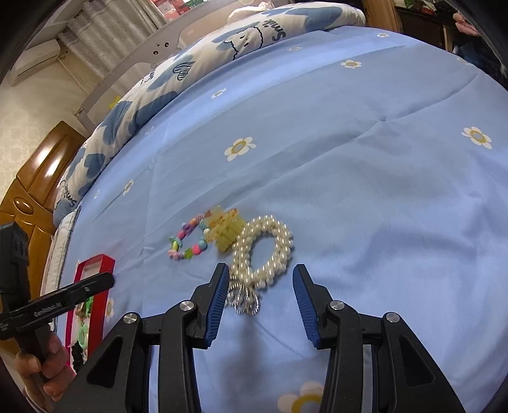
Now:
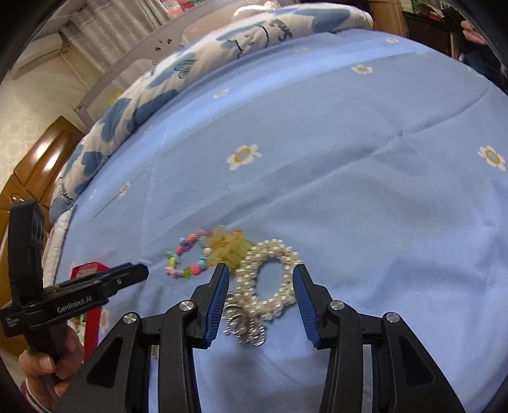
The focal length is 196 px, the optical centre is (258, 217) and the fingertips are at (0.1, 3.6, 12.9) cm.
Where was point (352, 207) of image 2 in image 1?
[337, 185]
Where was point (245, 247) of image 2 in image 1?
[240, 223]
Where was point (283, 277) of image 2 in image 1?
[274, 247]
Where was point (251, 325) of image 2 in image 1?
[246, 294]
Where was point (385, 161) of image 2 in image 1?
[369, 144]
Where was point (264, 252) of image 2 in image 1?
[257, 227]
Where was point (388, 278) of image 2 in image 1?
[373, 246]
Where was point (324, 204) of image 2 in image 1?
[311, 183]
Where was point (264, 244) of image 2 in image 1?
[257, 220]
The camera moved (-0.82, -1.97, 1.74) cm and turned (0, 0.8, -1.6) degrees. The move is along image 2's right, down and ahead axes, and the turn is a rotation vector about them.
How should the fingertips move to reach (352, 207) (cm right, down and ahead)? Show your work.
In image 1: (337, 185)
Lens distortion: too large to triangulate
Depth ≈ 15.2 cm
Right of the camera ≈ 8.0 cm
Down from the camera ≈ -0.8 cm
From the fingertips = (right, down, depth) - fingertips = (8.0, -0.8, 15.2) - (0.1, 3.6, 12.9) = (7.9, -4.4, 2.3) cm
Between the fingers? no
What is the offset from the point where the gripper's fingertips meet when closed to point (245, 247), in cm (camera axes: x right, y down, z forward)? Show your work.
In image 1: (240, 223)
Lens distortion: small
Corrected for the turn = (240, 223) rotated by (0, -0.8, 1.6) degrees = (237, 222)
Shift in y = 222 - 247 = -25 px
Pixels from centre = 222 - 217 = 5 px
Depth = (focal length · move down - pixels from centre · move ahead) / shift = (196 · (-1.97) - 5 · 1.74) / (-25) = (-386.12 - 8.7) / (-25) = -394.82 / (-25) = 15.8 cm
Right of the camera = (x - centre x) · depth / focal length = (245 - 258) · 15.8 / 196 = -1.0 cm
Down from the camera = (y - centre y) · depth / focal length = (247 - 217) · 15.8 / 196 = 2.4 cm
From the fingertips = (right, down, depth) - fingertips = (-1.0, 2.4, 15.8) - (0.1, 3.6, 12.9) = (-1.1, -1.2, 2.9) cm
Between the fingers? no
